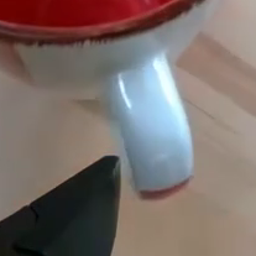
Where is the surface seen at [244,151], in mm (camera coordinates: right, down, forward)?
(51, 10, 171)

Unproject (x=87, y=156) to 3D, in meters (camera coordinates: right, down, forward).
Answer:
(-0.016, 0.011, 0.169)

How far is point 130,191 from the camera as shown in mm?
168

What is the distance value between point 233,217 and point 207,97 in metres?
0.053

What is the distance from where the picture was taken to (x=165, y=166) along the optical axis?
95mm

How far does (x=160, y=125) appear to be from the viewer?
0.093m

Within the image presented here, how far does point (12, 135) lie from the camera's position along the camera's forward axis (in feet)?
0.552

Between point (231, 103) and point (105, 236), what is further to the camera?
point (231, 103)

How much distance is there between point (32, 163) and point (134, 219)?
47 mm

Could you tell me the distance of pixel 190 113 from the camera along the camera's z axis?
17.2 centimetres

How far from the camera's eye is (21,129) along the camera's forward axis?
6.64 inches

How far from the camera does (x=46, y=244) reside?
0.210 ft

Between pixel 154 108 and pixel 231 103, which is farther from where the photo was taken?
pixel 231 103

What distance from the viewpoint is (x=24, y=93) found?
6.70 inches

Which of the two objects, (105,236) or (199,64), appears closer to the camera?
(105,236)

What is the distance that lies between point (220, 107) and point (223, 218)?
0.048 metres

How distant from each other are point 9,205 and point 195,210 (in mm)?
75

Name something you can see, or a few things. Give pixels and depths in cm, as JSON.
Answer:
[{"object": "white handle", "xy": [152, 126], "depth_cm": 9.3}]
